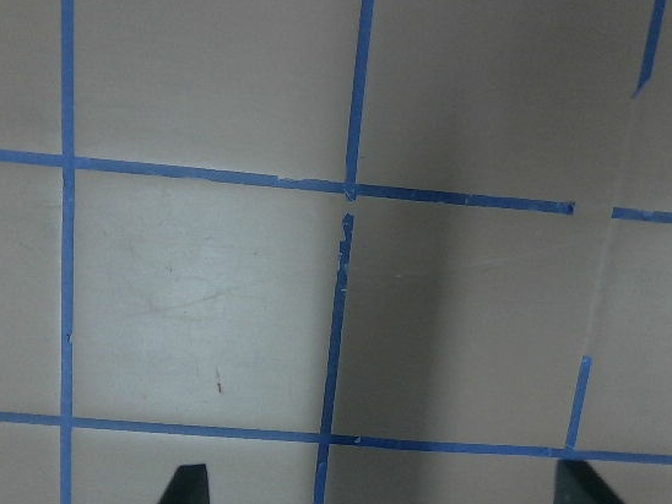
> How far is the spot at (473,404) from where the picture was taken? Answer in cm. Reply in plain English.
Depth: 53.6 cm.
> distance the spot at (161,313) and the spot at (473,404)
Answer in cm. Reply in plain English.
It comes to 30.2 cm.
> Find the distance between the spot at (0,422) and the camera. Answer in cm. Reply in plain English.
Close to 51.6 cm.
> I'm wondering how far the spot at (433,423) is from the spot at (581,190). Answer in cm. Reply in plain English.
Roughly 25.3 cm.
